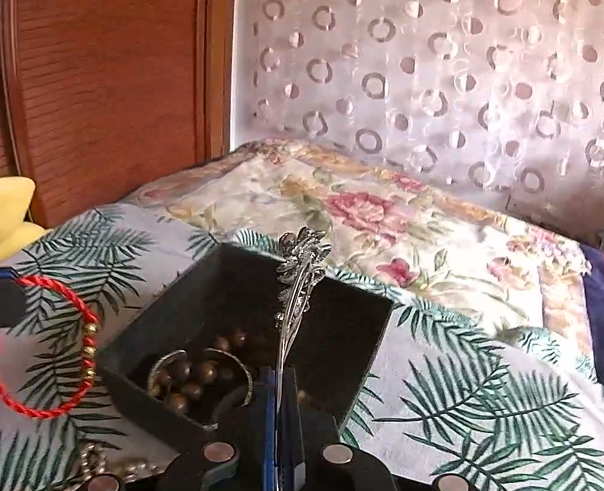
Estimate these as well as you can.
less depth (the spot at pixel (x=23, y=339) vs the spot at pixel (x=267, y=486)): the spot at pixel (x=267, y=486)
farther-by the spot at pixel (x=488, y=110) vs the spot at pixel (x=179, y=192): 67 centimeters
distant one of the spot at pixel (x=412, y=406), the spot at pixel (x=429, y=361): the spot at pixel (x=429, y=361)
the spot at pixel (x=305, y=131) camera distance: 213 centimeters
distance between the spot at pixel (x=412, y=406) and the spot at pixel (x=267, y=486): 18 centimeters
